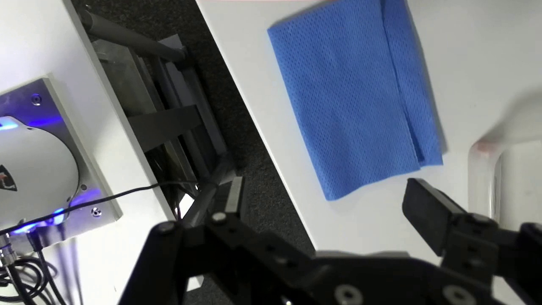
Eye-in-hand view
Q: Less than 30 inches from the camera: is that where the spot at pixel (418, 44) is? Yes or no?
A: yes
Q: distance camera the marker near (487, 147)
(Unit: inches)
A: 12.9
Q: Estimate how far the marker near (487, 147) lies from the spot at pixel (427, 79) in the physical scene. (Unit: inches)
A: 3.8
